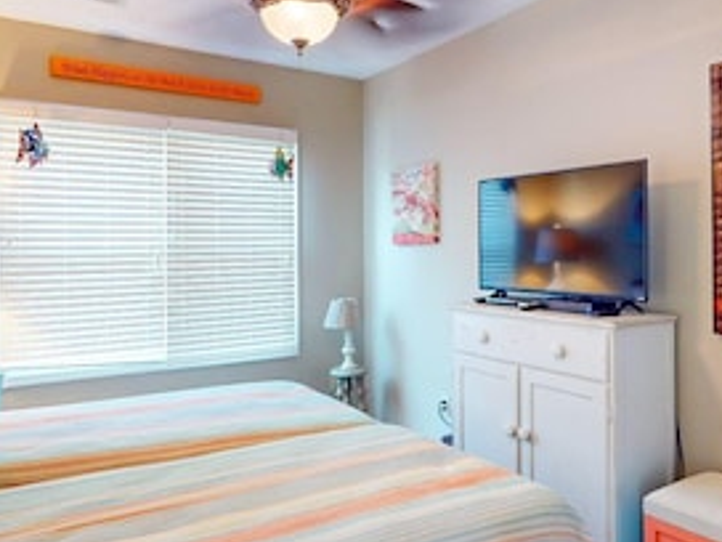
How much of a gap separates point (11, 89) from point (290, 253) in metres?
1.82

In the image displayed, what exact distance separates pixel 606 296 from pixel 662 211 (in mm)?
418

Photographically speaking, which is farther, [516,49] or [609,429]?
[516,49]

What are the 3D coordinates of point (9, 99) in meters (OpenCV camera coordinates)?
(-1.85, -0.89, 3.79)

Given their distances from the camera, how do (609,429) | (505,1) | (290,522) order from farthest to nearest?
(505,1)
(609,429)
(290,522)

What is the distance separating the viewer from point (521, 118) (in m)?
3.58

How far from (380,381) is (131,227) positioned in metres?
1.90

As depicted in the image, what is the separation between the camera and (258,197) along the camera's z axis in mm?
4535

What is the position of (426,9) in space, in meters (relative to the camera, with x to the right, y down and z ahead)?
(0.34, -1.30, 3.60)

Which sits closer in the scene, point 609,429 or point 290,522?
point 290,522

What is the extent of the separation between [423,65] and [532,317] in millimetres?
2039

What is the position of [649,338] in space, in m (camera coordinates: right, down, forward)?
(1.14, 0.27, 2.66)

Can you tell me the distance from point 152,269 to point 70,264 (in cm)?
46

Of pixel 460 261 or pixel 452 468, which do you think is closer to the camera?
pixel 452 468

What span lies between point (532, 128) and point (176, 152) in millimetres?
2102

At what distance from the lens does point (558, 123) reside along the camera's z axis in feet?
11.0

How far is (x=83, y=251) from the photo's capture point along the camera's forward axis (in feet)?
13.1

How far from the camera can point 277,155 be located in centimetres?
458

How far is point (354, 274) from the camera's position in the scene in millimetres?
4862

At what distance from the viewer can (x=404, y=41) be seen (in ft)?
13.5

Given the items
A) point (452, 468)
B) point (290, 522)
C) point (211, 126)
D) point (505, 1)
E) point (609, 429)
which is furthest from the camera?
point (211, 126)

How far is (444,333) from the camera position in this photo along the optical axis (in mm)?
4121

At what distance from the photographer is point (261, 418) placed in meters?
2.65
